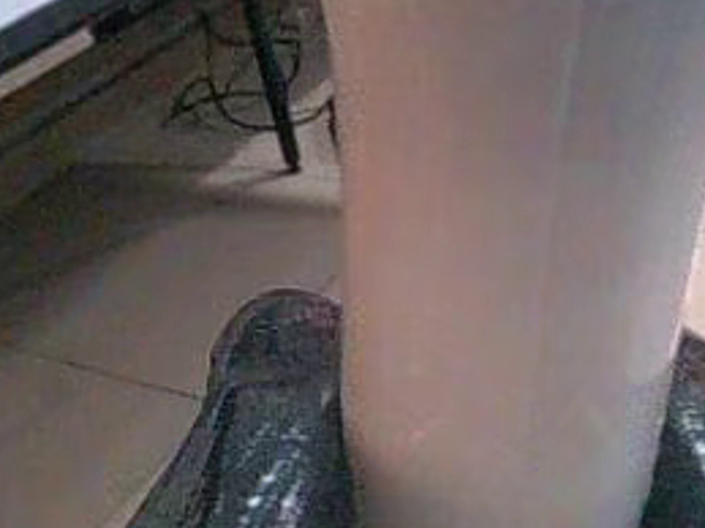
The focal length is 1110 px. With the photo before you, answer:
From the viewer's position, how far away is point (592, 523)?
6.6 cm

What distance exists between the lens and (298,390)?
80 millimetres

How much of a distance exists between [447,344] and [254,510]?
0.016 meters

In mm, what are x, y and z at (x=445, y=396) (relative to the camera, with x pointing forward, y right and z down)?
(62, 5, 7)

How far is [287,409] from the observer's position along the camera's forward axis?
7.7cm

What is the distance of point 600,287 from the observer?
0.187 feet

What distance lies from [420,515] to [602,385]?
1.6 cm

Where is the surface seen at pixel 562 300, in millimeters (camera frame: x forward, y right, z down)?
(57, 11, 2)

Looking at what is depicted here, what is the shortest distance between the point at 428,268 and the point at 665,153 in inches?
0.53

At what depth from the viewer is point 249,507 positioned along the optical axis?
0.214 feet

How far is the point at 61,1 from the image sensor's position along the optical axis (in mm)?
552

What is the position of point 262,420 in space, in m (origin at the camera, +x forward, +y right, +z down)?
(0.076, -0.006, 0.011)

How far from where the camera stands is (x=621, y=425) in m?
0.062

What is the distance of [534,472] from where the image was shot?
64 millimetres

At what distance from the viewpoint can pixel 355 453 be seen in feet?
0.236
